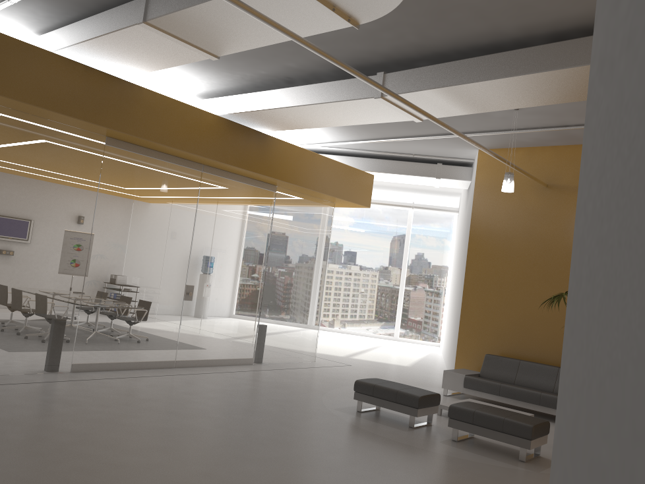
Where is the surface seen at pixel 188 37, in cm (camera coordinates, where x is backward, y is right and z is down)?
(-637, -146, -223)

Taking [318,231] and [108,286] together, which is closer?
[108,286]

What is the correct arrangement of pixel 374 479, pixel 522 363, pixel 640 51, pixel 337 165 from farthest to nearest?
pixel 337 165
pixel 522 363
pixel 374 479
pixel 640 51

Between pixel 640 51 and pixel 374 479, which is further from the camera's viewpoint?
pixel 374 479

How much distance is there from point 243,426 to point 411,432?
2047 mm

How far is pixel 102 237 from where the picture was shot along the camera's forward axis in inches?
324

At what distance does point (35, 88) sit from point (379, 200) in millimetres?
11107

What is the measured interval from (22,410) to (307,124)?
5.49 m

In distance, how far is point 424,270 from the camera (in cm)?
1905

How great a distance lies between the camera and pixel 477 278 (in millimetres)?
10784

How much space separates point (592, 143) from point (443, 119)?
6804 mm

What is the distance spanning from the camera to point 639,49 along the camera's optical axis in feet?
7.58

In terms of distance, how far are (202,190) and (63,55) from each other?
2.89 meters

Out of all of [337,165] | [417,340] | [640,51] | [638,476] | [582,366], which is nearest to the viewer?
[638,476]

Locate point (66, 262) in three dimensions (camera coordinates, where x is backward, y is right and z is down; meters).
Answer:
(-7.85, -3.43, 0.27)

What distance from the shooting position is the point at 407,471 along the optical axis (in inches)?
215

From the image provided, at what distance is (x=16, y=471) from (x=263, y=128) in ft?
21.8

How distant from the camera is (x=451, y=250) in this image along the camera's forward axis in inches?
724

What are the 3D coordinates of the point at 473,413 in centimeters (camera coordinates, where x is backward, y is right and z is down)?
(-667, 172, 196)

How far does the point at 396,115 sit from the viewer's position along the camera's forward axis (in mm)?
7925

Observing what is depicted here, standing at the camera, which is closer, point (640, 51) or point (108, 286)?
point (640, 51)

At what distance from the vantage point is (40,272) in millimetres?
7598

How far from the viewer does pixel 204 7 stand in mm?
5582
